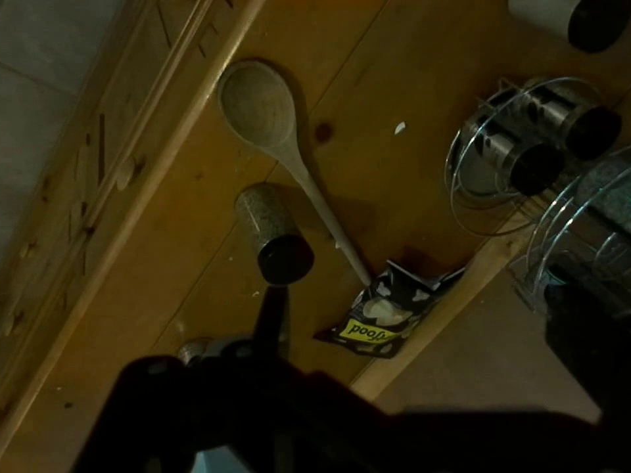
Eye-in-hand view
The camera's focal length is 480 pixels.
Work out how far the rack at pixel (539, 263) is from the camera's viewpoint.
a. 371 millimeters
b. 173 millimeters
a
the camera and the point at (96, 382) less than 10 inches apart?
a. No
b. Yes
a
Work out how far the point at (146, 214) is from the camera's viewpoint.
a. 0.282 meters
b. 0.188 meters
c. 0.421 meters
c
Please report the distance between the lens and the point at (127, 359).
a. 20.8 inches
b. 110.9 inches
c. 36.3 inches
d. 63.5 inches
a
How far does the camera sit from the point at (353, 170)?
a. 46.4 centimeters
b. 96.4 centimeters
a
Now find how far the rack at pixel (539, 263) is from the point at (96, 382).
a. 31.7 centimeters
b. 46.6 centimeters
b
